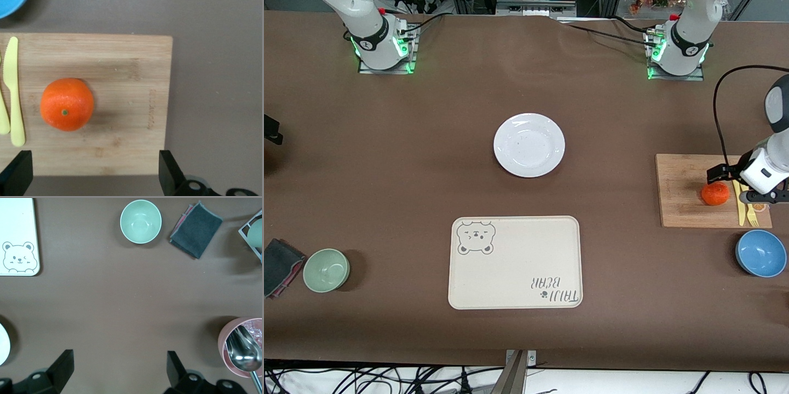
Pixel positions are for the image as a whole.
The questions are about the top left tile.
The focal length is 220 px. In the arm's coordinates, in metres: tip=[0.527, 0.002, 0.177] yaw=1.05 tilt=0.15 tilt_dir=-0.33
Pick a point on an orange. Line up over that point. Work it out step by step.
Orange: at (67, 104)
Going straight down, the gripper lands at: (99, 87)
Offset right in the picture ≈ -0.041 m
Offset up in the picture ≈ -0.004 m
Picture right, in the arm's axes = (cos(yaw), sin(yaw)) = (cos(1.05), sin(1.05)) = (0.498, 0.867)
Picture up, in the arm's axes = (-sin(yaw), cos(yaw)) = (-0.867, 0.498)
Move = offset right · picture right + offset up · picture up = -0.041 · (0.498, 0.867) + (-0.004) · (-0.867, 0.498) = (-0.017, -0.038) m
New position = tip + move = (0.527, 0.002) + (-0.017, -0.038) = (0.510, -0.036) m
Distance to move = √((-0.017)² + (-0.038)²) = 0.042 m
Lined up before the move (within 0.02 m)? 0.042 ≥ 0.02, so no
